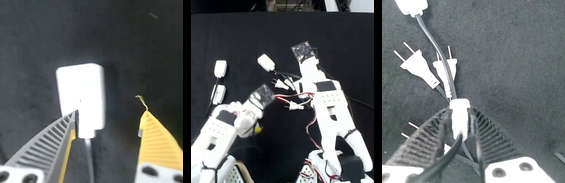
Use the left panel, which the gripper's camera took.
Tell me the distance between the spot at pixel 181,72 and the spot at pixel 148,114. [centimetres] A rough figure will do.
~4 centimetres.

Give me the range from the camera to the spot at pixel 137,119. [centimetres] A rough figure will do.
~15 centimetres.

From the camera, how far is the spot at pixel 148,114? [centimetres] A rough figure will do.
~12 centimetres.

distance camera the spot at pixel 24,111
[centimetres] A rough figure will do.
~16 centimetres.

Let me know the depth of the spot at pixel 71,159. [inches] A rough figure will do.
~6 inches.

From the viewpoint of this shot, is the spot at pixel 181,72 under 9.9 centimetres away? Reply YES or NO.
NO.

